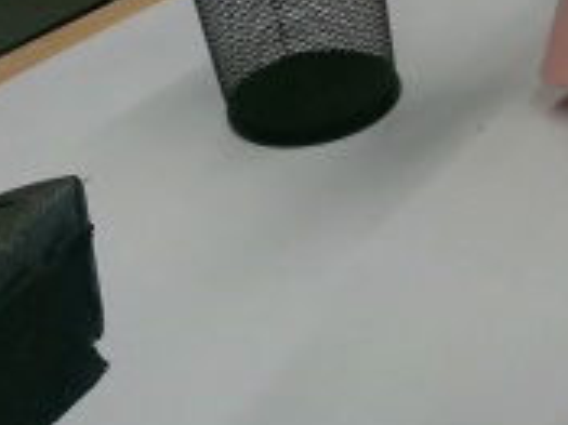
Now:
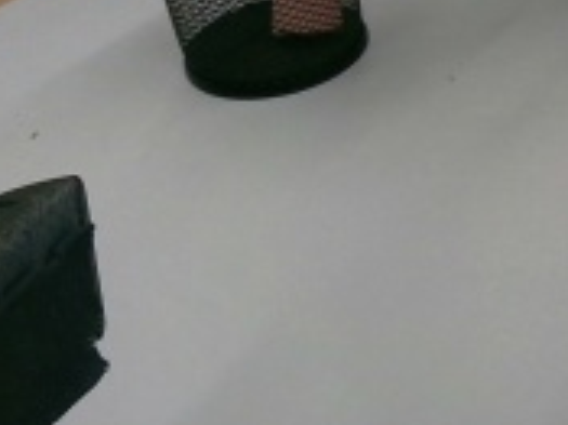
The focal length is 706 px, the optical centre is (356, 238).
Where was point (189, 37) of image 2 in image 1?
[232, 87]
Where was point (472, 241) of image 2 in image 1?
[500, 287]
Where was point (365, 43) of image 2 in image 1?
[398, 93]
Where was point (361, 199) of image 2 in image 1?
[394, 244]
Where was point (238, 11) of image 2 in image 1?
[276, 63]
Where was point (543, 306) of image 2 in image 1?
out of view
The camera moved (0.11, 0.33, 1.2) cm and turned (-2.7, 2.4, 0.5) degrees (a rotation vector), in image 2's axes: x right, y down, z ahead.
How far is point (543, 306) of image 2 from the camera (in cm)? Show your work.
Same point in image 1: out of view, so can't triangulate
Estimated depth ≈ 18.8 cm
